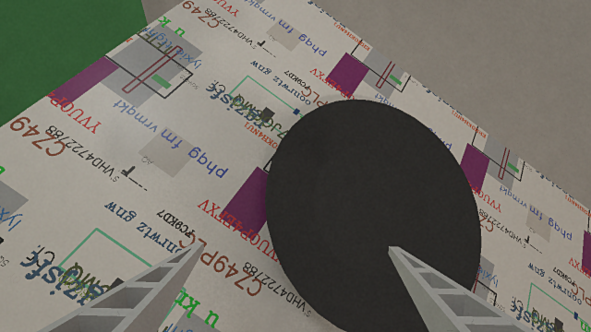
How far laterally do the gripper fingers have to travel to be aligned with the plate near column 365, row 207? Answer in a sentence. It comes to 2.5 inches to the right.
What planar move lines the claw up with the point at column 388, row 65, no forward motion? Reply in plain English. 4.4 inches to the right and 5.0 inches up in the end effector's frame.
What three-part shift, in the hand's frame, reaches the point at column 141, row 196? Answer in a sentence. I'd say 4.7 inches to the left, 0.3 inches up and 2.4 inches forward.
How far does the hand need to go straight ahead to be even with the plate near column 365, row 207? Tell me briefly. 4.2 inches more.
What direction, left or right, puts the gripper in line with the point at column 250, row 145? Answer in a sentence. Pretty sure it's left.
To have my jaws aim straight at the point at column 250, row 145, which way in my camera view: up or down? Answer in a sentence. Camera frame says up.
